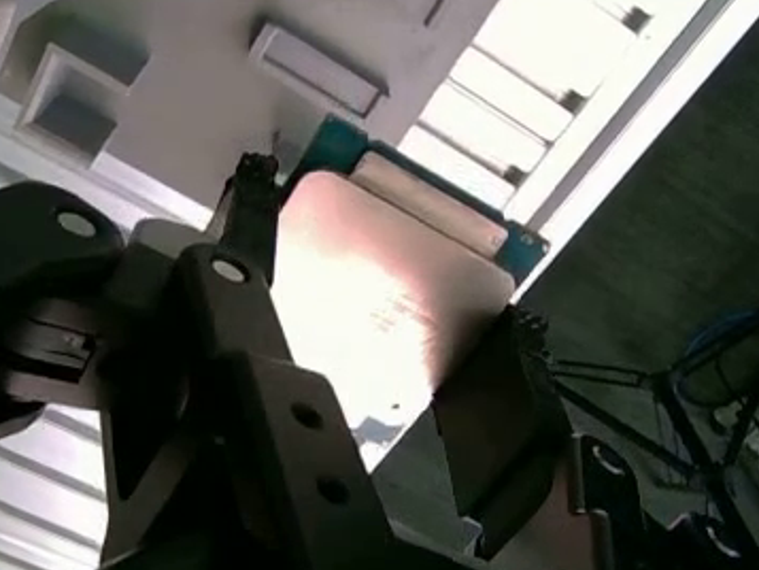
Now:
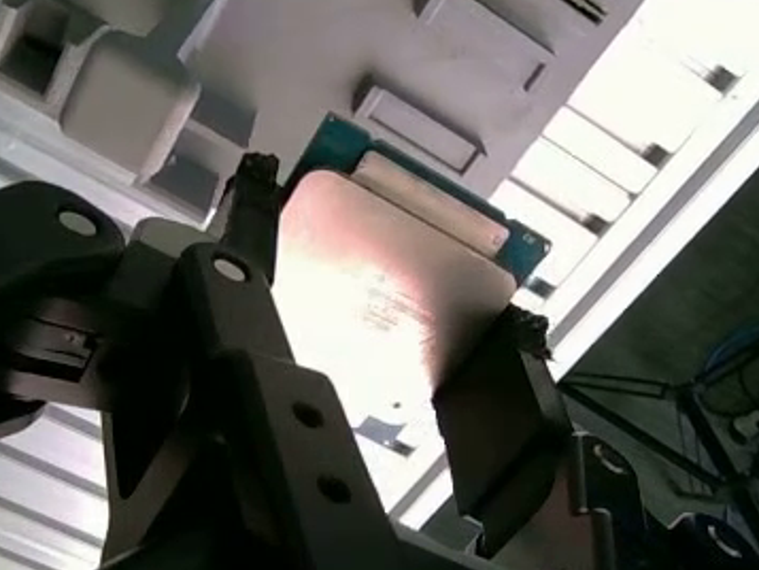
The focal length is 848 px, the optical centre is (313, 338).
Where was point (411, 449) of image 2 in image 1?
hidden
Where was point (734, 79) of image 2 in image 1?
[647, 19]
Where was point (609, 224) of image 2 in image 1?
[526, 174]
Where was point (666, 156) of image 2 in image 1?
[581, 102]
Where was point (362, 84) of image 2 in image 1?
[258, 23]
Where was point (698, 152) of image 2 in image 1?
[613, 98]
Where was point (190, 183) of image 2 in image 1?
[80, 127]
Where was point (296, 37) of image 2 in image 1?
out of view
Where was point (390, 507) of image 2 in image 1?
hidden
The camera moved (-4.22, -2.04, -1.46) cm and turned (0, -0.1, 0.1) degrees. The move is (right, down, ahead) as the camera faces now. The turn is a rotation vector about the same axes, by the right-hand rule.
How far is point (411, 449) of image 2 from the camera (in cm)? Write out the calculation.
Same point in image 1: hidden, so can't triangulate
Depth by eye ≈ 46.7 cm
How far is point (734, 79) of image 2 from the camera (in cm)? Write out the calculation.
Same point in image 1: (647, 19)
Lens distortion: small
With the camera's turn undone = (647, 19) rotated by (0, 0.1, -0.1) degrees = (648, 18)
Disparity in x = 648 − 734 = -86 px
Pixels from centre = 648 − 313 = 335 px
Depth = (focal length × move right − pixels from centre × move ahead) / disparity = (848 × (-4.22) − 335 × (-1.46)) / (-86) = (-3578.56 − (-489.1)) / (-86) = -3089.46 / (-86) = 35.9 cm
